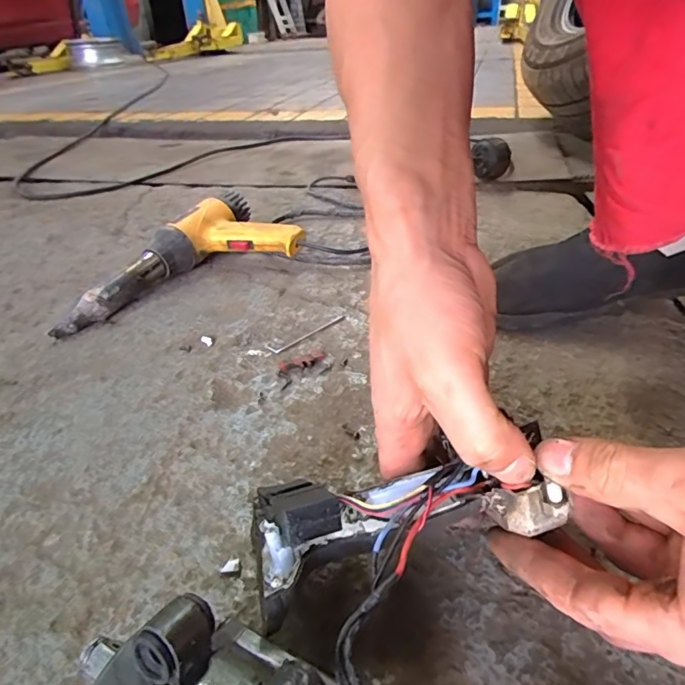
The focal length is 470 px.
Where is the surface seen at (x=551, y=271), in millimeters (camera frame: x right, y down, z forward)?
(186, -63, 416)

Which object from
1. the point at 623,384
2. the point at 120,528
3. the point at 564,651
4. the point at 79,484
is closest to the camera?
the point at 564,651

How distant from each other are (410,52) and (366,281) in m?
0.300

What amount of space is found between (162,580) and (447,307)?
0.209m

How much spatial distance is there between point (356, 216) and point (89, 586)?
59.8 cm

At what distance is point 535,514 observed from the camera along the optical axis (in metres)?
0.209

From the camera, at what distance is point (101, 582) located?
255 millimetres

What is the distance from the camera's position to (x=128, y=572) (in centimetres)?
26.0

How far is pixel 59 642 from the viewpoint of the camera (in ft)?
0.752

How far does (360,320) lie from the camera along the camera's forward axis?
0.478m

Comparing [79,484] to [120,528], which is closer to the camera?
[120,528]

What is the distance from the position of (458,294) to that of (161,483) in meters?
0.232

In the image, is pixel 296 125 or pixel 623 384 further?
pixel 296 125

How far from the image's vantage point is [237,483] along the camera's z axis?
30.8 centimetres

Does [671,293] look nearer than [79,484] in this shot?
No

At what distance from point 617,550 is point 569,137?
1087mm

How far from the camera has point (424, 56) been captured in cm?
26.5

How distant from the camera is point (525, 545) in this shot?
20.9 cm

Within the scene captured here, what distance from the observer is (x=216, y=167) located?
42.47 inches

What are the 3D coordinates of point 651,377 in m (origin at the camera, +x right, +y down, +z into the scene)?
(0.250, 0.028, 0.379)

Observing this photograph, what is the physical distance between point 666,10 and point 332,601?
34.5 centimetres

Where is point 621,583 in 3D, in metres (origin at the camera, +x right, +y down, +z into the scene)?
(0.104, 0.090, 0.175)

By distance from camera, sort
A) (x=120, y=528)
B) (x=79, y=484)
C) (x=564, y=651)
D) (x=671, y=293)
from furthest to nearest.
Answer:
(x=671, y=293)
(x=79, y=484)
(x=120, y=528)
(x=564, y=651)
